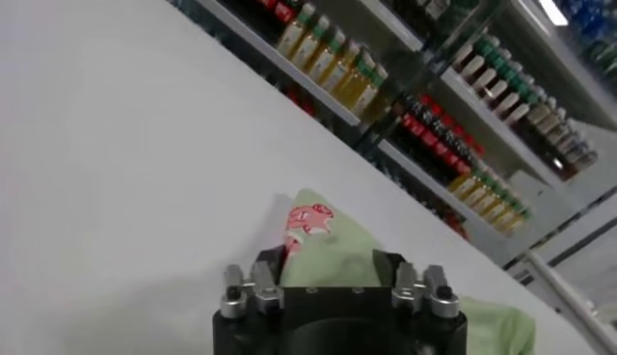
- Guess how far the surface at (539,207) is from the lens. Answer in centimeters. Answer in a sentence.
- The depth of the surface at (539,207) is 146.0 cm.
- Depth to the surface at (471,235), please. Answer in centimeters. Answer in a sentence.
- The surface at (471,235) appears at a camera distance of 161.9 cm.
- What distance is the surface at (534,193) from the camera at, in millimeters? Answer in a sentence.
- The range from the camera to the surface at (534,193) is 1497 mm.
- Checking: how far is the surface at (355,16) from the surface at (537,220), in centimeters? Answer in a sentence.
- The estimated distance from the surface at (537,220) to the surface at (355,16) is 120.8 cm.
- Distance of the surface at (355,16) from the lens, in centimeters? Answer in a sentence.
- The surface at (355,16) lies at roughly 113.6 cm from the camera.
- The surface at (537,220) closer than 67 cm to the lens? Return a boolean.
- false
